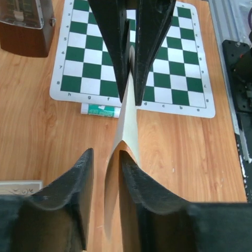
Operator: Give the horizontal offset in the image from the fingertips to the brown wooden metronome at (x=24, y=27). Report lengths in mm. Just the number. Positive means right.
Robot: -146
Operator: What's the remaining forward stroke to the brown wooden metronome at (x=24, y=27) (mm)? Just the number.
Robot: 304
